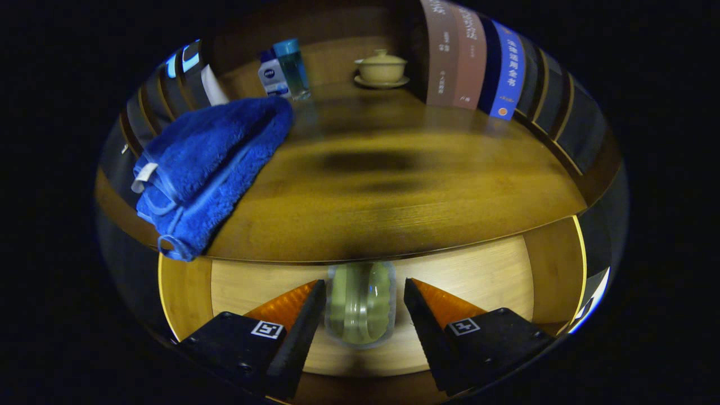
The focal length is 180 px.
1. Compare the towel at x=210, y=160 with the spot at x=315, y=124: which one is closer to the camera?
towel at x=210, y=160
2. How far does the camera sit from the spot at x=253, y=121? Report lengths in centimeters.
11.5
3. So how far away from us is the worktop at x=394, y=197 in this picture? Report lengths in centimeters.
11.0
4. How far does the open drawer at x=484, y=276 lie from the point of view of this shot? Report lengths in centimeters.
10.4
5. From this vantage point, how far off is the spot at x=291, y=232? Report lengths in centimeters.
10.2
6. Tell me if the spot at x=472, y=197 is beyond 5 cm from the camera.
yes
